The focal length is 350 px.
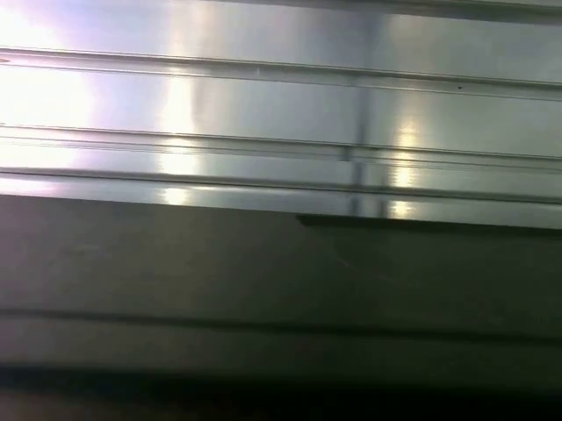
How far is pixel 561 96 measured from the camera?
0.656 feet
